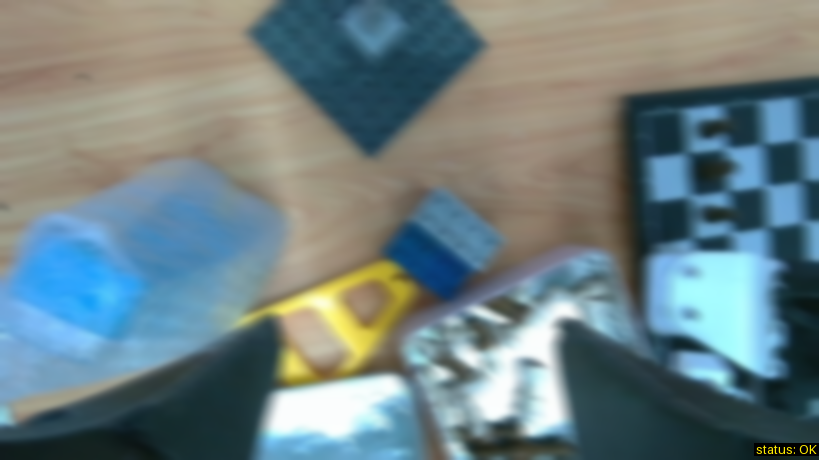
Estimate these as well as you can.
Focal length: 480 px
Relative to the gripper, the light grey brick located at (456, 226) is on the right.
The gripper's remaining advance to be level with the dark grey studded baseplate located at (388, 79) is 0.263 m.
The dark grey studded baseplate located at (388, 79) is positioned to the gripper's left.
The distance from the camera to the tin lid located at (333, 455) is 0.382 m.
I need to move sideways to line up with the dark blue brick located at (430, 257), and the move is 0.006 m to the right.
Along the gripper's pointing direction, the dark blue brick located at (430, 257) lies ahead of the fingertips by 0.160 m.
